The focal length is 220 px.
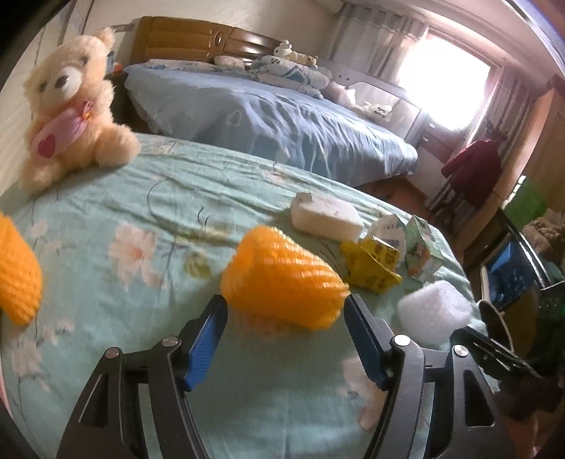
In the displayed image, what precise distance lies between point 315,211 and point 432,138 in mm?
2650

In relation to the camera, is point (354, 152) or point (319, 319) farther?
point (354, 152)

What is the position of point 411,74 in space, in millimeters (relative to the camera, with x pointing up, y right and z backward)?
(2052, 1538, -1723)

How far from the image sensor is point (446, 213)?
196.3 centimetres

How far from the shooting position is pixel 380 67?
1.842 m

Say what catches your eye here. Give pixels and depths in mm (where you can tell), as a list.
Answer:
- white foam block [325, 215]: 258 mm
- blue bed [265, 117]: 433 mm
- teddy bear [67, 117]
- yellow wrapper [371, 265]: 206 mm
- orange foam net [282, 282]
- green flowered bedspread [106, 212]: 185 mm

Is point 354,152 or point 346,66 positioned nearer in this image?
point 354,152

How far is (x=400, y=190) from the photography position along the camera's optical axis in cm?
206.2

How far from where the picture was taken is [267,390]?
133 mm

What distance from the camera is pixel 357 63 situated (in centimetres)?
199.9

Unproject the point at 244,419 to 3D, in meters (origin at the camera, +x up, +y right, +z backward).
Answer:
(-0.123, -0.028, -0.112)

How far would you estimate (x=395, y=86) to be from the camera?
1.410 metres

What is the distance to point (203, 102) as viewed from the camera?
1.418 ft

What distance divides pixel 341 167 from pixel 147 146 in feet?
1.850

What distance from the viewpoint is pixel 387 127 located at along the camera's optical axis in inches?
63.85

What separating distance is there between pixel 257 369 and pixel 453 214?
2650 millimetres

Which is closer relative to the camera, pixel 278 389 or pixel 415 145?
pixel 278 389

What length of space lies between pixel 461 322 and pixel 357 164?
27.10 inches
